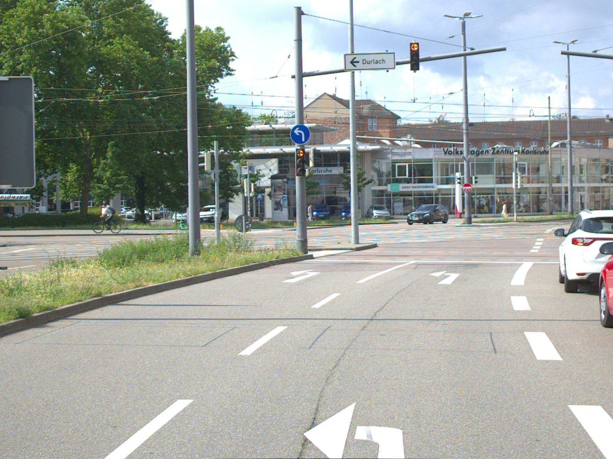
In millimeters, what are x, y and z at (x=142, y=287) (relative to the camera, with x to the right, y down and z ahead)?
(-2640, 921, 21216)

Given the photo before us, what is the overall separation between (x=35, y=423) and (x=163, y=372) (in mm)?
2775

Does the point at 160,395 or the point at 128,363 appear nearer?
the point at 160,395

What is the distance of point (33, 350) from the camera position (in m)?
13.3

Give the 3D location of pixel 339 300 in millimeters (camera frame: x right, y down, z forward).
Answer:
(498, 1062, 19643)

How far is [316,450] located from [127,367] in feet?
14.2

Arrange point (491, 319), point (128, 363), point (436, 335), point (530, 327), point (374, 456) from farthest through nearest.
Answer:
point (491, 319), point (530, 327), point (436, 335), point (128, 363), point (374, 456)

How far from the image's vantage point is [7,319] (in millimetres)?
15163

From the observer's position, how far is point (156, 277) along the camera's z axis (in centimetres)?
2281

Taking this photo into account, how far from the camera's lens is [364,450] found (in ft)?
26.6

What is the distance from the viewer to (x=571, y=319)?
17.3 metres

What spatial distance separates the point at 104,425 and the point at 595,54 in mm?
31312

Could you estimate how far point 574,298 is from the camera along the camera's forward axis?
68.5 ft

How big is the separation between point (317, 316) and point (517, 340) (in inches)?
135

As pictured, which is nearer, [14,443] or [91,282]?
[14,443]

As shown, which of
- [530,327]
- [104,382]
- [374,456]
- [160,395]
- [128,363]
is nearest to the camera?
[374,456]

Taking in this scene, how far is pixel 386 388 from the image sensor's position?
10886 mm

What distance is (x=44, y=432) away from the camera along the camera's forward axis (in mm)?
8687

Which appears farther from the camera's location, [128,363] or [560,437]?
[128,363]

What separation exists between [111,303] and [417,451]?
11375 mm

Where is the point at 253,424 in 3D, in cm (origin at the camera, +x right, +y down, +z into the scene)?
(-37, 133, 901)

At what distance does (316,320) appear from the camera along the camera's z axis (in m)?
16.7

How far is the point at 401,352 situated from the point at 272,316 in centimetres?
410
